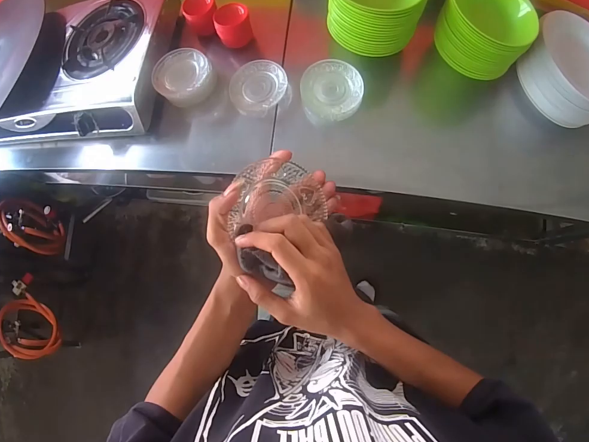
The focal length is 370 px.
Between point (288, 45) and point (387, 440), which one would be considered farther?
point (288, 45)

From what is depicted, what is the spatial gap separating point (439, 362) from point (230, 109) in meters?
0.629

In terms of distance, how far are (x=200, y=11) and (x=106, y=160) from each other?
39.3 cm

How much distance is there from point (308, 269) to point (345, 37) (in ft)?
1.702

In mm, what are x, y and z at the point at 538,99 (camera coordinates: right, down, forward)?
(517, -263, 620)

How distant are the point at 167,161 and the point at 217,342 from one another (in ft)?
1.618

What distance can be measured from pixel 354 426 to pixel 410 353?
0.134 metres

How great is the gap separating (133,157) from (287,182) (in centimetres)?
50.3

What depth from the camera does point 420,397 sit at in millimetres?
353

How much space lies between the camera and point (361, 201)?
4.309ft

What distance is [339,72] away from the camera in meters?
0.671

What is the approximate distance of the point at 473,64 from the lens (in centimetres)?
59.6

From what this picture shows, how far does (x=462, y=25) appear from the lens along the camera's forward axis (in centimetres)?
52.3

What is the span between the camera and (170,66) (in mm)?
690

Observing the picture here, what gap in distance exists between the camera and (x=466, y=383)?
0.360m

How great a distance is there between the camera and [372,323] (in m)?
0.364

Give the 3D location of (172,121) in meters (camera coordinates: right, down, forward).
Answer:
(-0.264, -0.220, 0.750)

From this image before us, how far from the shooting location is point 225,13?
648 millimetres

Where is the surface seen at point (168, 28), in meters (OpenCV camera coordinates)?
(-0.284, -0.446, 0.720)
